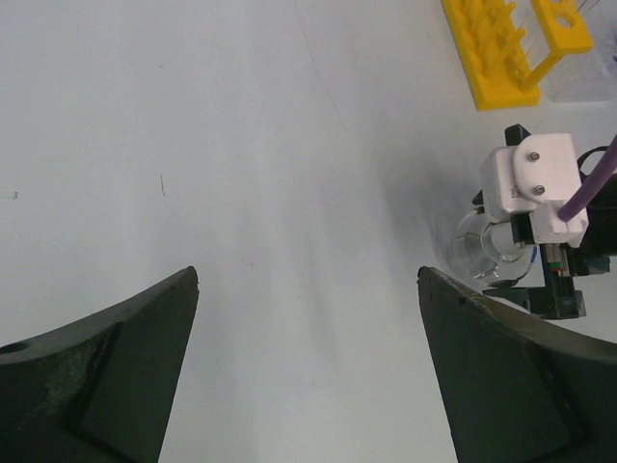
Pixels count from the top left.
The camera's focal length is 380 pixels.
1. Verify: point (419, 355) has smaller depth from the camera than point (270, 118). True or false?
true
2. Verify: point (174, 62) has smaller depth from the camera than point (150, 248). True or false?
false
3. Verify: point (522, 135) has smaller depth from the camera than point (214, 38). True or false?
true
